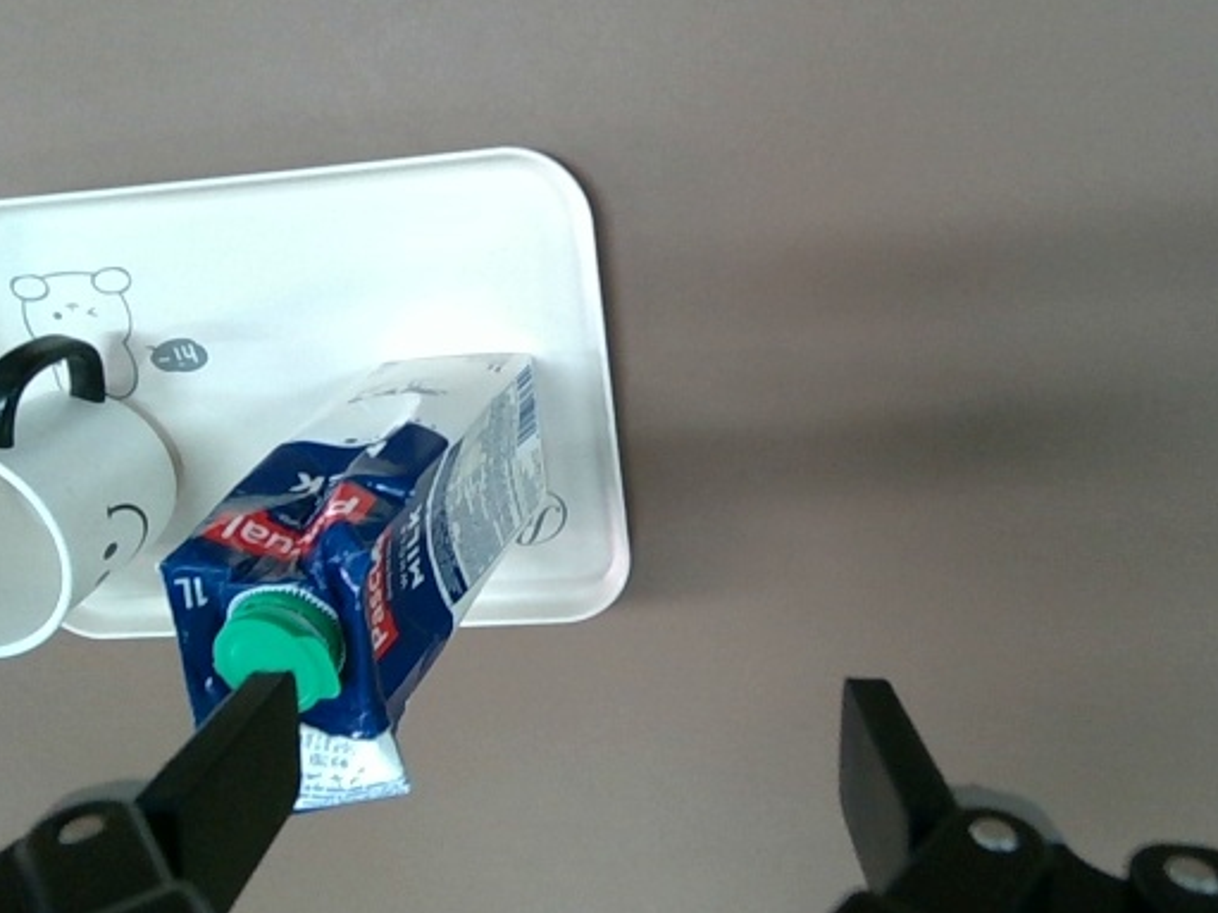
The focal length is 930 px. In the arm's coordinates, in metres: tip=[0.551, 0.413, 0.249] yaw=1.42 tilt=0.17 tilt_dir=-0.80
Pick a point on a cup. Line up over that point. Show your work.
Cup: pixel (1, 528)
Spot straight below the gripper: (669, 357)
Gap right in the image ≈ -0.311 m
Gap up in the image ≈ -0.080 m
Image right, in the arm's axes = (cos(yaw), sin(yaw)) = (cos(1.42), sin(1.42)) = (0.150, 0.989)
Image up, in the arm's axes = (-sin(yaw), cos(yaw)) = (-0.989, 0.150)
Move = gap right × image right + gap up × image up = -0.311 × (0.150, 0.989) + (-0.080) × (-0.989, 0.150) = (0.032, -0.320) m
Goal = tip + move = (0.551, 0.413) + (0.032, -0.320) = (0.583, 0.093) m
Length of the move = √(0.032² + (-0.320)²) = 0.322 m
Lined up before moving (within 0.02 m)? 0.322 ≥ 0.02, so no
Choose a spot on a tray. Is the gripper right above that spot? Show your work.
Tray: pixel (239, 301)
Spot straight below the gripper: (669, 357)
Gap right in the image ≈ -0.195 m
Gap up in the image ≈ 0.024 m
Image right, in the arm's axes = (cos(yaw), sin(yaw)) = (cos(1.42), sin(1.42)) = (0.150, 0.989)
Image up, in the arm's axes = (-sin(yaw), cos(yaw)) = (-0.989, 0.150)
Move = gap right × image right + gap up × image up = -0.195 × (0.150, 0.989) + 0.024 × (-0.989, 0.150) = (-0.053, -0.189) m
Goal = tip + move = (0.551, 0.413) + (-0.053, -0.189) = (0.498, 0.224) m
Length of the move = √((-0.053)² + (-0.189)²) = 0.196 m
Lined up (within 0.02 m)? 0.196 ≥ 0.02, so no
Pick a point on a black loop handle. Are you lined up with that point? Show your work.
Black loop handle: pixel (5, 380)
Spot straight below the gripper: (669, 357)
Gap right in the image ≈ -0.258 m
Gap up in the image ≈ 0.005 m (measured parallel to the ground, though from here the point appears below the landing spot)
Image right, in the arm's axes = (cos(yaw), sin(yaw)) = (cos(1.42), sin(1.42)) = (0.150, 0.989)
Image up, in the arm's axes = (-sin(yaw), cos(yaw)) = (-0.989, 0.150)
Move = gap right × image right + gap up × image up = -0.258 × (0.150, 0.989) + 0.005 × (-0.989, 0.150) = (-0.044, -0.254) m
Goal = tip + move = (0.551, 0.413) + (-0.044, -0.254) = (0.507, 0.159) m
Length of the move = √((-0.044)² + (-0.254)²) = 0.258 m
Lined up (within 0.02 m)? 0.258 ≥ 0.02, so no
